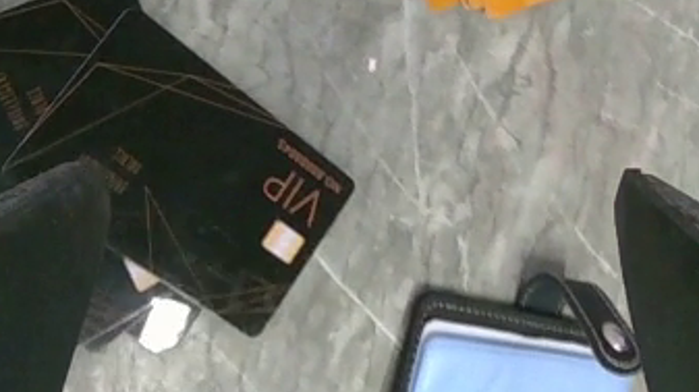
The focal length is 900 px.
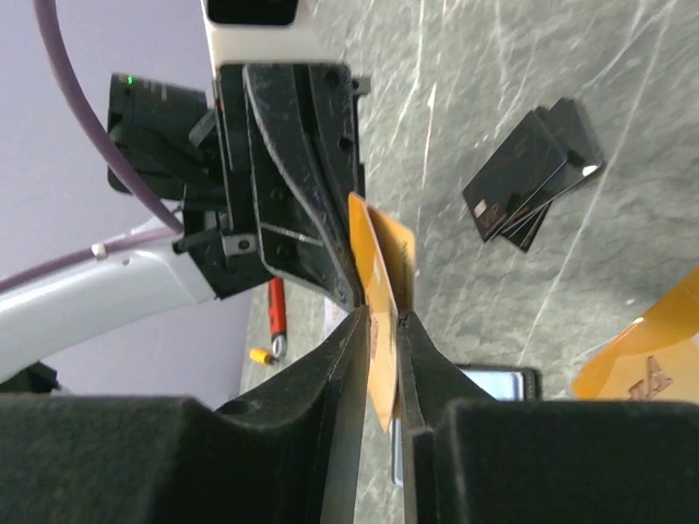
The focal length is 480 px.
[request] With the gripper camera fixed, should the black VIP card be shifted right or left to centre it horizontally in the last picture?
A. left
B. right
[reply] A
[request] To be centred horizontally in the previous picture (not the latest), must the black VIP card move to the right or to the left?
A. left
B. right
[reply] B
